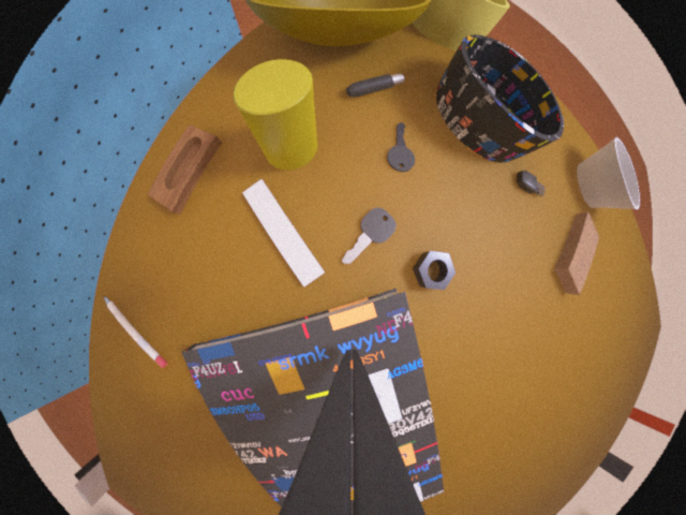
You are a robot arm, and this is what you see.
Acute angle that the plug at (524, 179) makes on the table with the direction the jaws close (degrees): 16°
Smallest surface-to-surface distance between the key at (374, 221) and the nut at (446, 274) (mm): 27 mm
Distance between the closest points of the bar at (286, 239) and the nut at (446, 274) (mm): 64 mm
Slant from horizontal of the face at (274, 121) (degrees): 90°
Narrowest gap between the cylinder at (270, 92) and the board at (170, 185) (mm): 40 mm
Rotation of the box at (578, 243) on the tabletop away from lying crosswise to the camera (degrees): 46°
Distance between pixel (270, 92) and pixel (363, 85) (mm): 102 mm
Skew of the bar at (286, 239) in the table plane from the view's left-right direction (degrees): 55°
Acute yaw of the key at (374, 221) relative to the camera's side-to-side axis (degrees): 46°
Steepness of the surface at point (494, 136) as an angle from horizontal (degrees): 87°
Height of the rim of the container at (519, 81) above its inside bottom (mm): 56 mm
